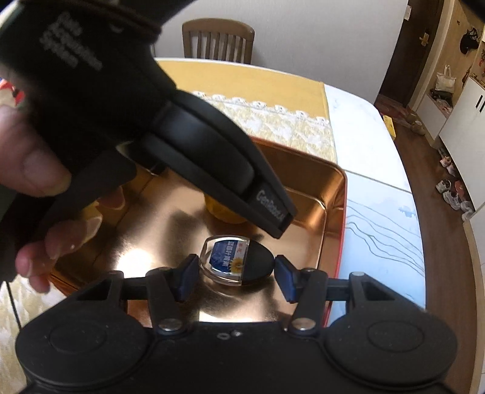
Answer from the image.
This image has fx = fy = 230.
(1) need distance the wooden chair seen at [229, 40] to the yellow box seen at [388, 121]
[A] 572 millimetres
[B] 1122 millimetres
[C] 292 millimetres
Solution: B
